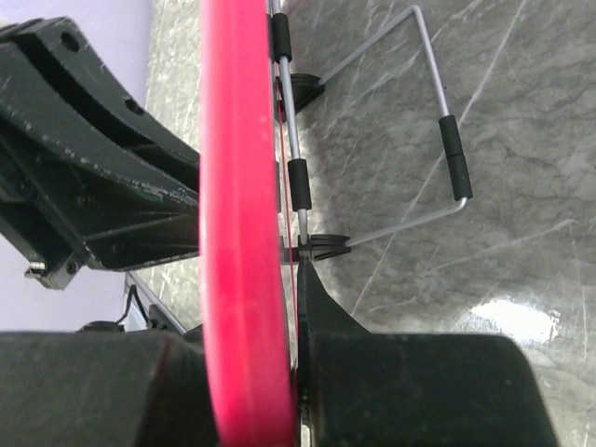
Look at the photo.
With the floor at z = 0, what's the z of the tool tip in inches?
5.2 in
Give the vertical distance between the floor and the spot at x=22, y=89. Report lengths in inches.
8.6 in
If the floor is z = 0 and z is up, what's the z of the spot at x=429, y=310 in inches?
0.0 in
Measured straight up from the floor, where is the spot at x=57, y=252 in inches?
8.0 in
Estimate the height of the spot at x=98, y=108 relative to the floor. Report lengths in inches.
7.6 in
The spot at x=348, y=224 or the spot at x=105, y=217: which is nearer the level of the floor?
the spot at x=348, y=224
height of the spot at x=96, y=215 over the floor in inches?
7.5 in
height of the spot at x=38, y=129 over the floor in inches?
8.4 in
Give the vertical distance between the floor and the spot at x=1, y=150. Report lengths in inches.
8.8 in
